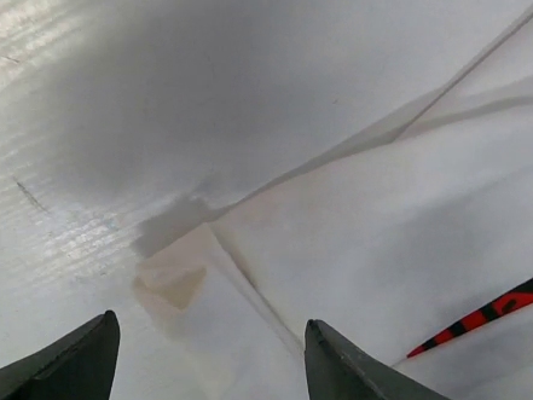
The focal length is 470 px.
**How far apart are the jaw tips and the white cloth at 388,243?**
~116 mm.

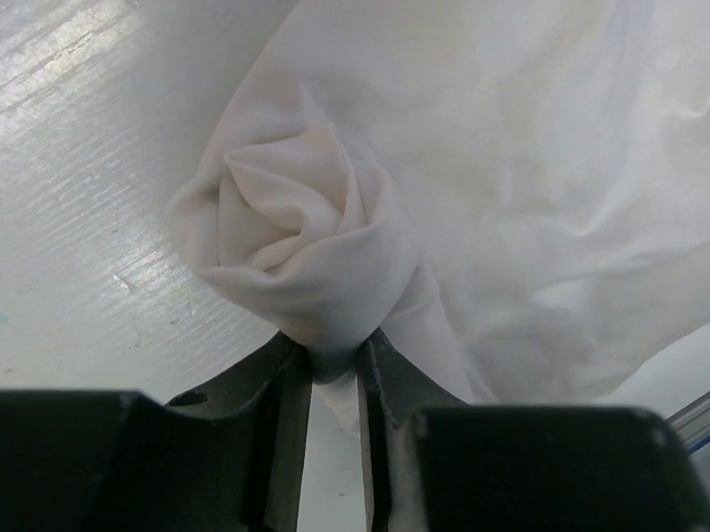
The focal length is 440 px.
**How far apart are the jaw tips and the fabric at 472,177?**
~75 mm.

